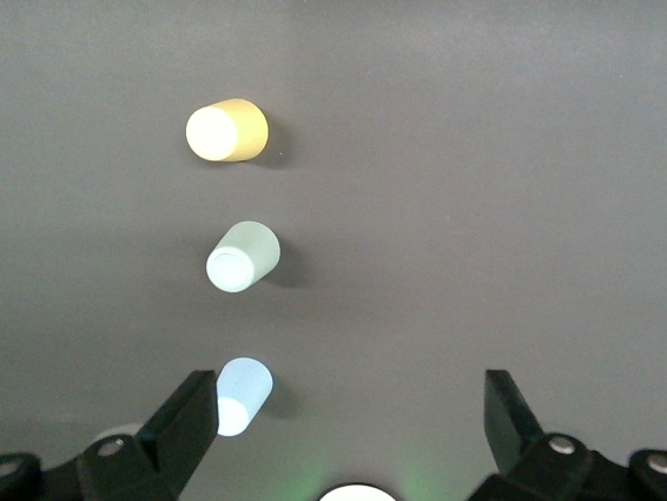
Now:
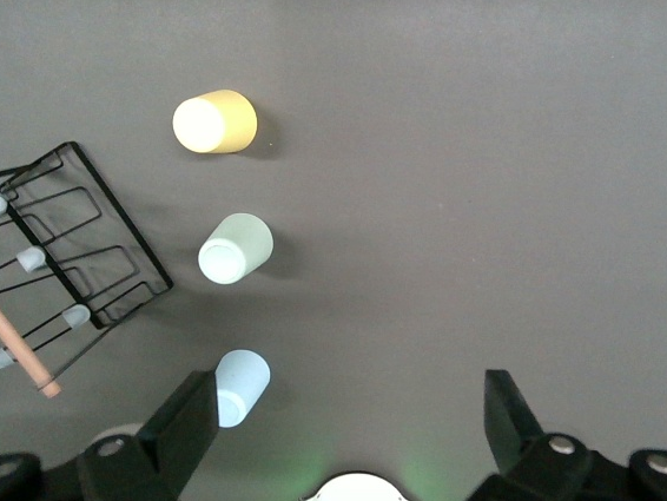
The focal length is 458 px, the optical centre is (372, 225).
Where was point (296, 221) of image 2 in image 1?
[304, 230]
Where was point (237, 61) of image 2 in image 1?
[250, 71]
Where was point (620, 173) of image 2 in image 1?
[626, 191]
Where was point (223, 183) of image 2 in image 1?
[232, 191]
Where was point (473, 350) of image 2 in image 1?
[476, 363]
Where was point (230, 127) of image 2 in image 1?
[242, 136]
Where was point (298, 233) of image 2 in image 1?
[305, 243]
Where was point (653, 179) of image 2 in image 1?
[659, 197]
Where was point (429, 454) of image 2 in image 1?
[430, 466]
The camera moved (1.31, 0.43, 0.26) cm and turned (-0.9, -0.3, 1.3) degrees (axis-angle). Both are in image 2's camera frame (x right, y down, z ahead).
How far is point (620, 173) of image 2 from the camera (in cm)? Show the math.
In image 1: (626, 191)
Lens distortion: small
Without the rotation = (626, 191) rotated by (0.9, 0.3, -1.3) degrees = (629, 178)
Shift in x = 629 - 620 = 9 px, too small to triangulate
Depth ≈ 55.7 cm
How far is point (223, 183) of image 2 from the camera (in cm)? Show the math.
In image 1: (232, 191)
Lens distortion: small
Without the rotation = (232, 191) rotated by (0.9, 0.3, -1.3) degrees = (234, 187)
Shift in x = 234 - 223 = 11 px
Pixels from centre = 234 - 372 = -138 px
Depth = (focal length × move right - pixels from centre × move ahead) / shift = (458 × 1.31 - (-138) × 0.26) / 11 = (599.98 - (-35.88)) / 11 = 635.86 / 11 = 57.8 cm
